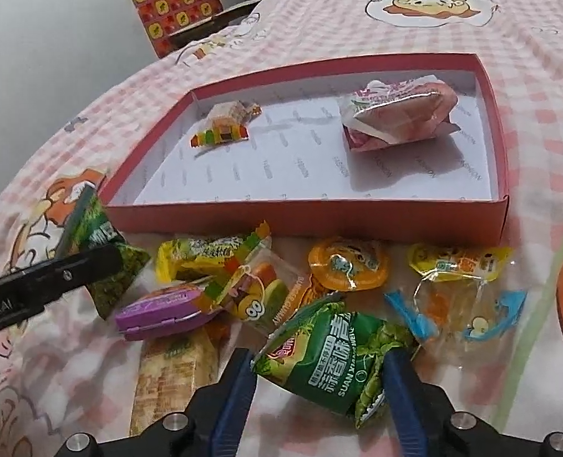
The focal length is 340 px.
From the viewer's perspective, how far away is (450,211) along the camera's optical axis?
0.427 feet

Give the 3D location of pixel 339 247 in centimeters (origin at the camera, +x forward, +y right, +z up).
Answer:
(16.0, 2.8, -0.9)

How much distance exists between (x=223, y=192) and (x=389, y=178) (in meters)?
0.11

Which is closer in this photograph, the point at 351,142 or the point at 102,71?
the point at 351,142

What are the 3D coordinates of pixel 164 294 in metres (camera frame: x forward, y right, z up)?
(0.160, -0.059, -0.031)

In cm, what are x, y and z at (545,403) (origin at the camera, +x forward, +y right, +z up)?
(8.9, 10.1, -6.5)

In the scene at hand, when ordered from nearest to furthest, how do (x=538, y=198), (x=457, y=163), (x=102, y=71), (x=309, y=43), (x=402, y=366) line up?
(x=402, y=366) → (x=538, y=198) → (x=457, y=163) → (x=309, y=43) → (x=102, y=71)

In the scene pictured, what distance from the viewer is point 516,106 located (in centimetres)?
20.0

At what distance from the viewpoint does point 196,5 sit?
2.11 m

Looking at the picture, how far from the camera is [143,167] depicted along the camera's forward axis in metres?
0.29

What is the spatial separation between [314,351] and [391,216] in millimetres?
70

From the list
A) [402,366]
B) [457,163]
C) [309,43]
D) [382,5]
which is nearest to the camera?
[402,366]

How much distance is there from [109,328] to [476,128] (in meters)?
0.28

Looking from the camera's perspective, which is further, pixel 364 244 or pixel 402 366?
pixel 364 244

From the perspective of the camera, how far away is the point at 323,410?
12.5 centimetres

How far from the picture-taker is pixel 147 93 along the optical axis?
1.937 ft

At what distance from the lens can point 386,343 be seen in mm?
121

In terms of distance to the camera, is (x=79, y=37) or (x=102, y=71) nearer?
(x=79, y=37)

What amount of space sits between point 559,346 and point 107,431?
0.731 feet

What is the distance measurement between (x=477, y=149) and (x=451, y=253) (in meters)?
0.09

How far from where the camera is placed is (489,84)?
17.7 cm

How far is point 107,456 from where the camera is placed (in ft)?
0.20

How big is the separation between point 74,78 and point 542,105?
6.449 feet
